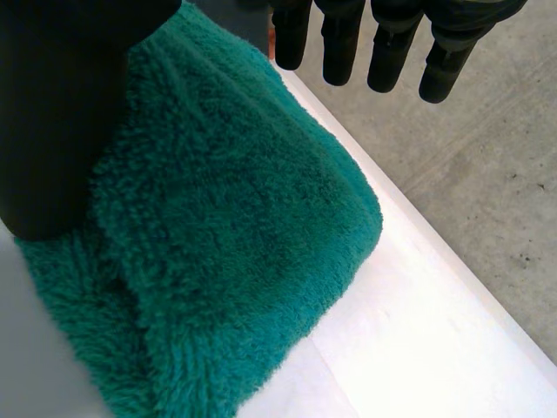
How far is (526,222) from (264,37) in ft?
1.632

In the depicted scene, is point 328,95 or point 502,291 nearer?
point 502,291

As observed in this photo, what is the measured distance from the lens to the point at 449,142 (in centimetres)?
61.7

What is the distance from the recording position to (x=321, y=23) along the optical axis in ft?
2.552

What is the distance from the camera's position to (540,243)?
53.4 cm

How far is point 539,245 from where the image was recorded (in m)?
0.536

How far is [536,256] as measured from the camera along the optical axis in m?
0.537

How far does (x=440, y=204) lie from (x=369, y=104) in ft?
0.813

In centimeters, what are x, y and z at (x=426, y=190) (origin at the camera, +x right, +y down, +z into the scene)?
(28.0, -2.9, 63.6)

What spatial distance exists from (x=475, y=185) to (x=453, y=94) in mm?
169

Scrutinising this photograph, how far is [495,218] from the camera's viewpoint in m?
0.571

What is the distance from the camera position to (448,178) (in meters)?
0.615

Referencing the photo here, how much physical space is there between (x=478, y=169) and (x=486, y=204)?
62 mm

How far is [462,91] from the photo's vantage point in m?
0.608

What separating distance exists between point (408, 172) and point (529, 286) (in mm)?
268

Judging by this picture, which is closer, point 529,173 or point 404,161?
point 529,173

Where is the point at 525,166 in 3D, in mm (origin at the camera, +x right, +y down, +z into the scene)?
(405, -64, 551)

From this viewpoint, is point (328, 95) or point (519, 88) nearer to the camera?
point (519, 88)

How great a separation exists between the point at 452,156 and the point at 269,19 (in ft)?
1.294

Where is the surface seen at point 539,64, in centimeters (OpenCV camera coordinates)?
(42.4, -22.9, 54.7)

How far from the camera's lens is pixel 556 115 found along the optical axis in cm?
53.2
